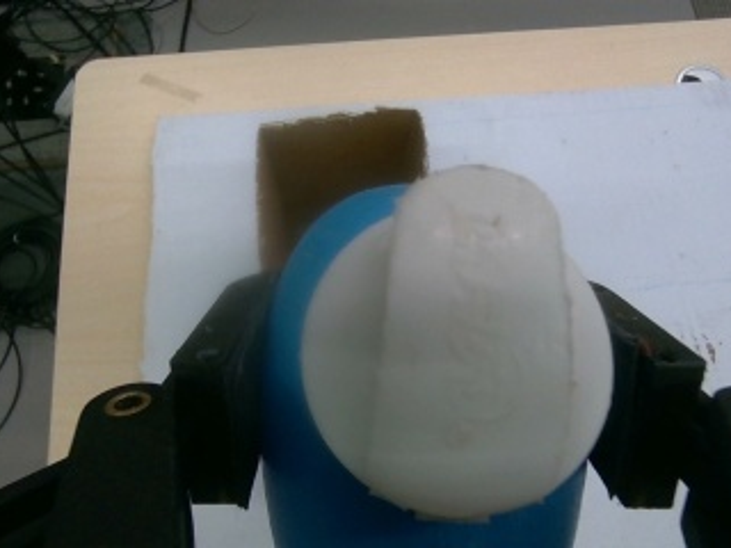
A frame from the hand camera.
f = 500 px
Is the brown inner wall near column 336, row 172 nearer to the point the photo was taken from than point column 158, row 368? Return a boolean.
true
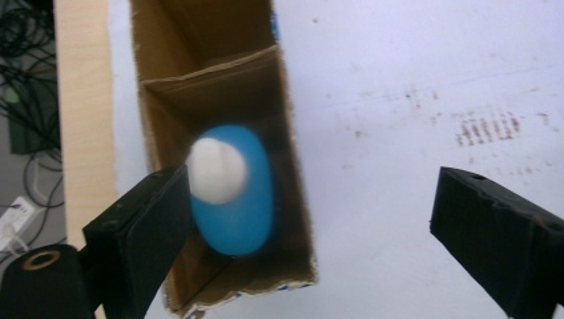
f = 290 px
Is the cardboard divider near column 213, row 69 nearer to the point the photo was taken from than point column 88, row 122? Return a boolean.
true
